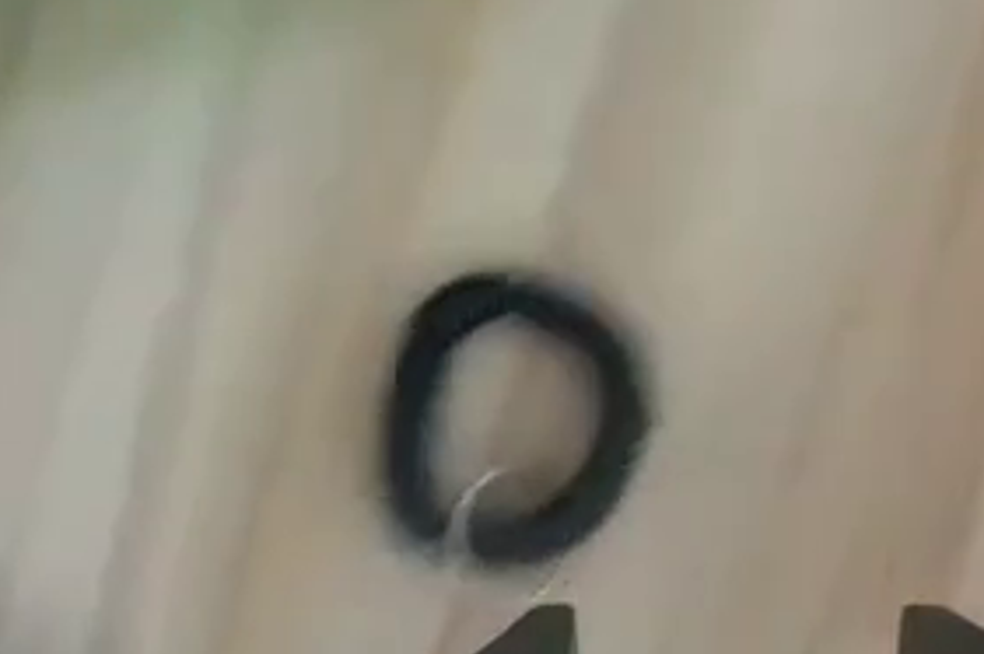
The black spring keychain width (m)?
0.043 m
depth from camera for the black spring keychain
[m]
0.198 m
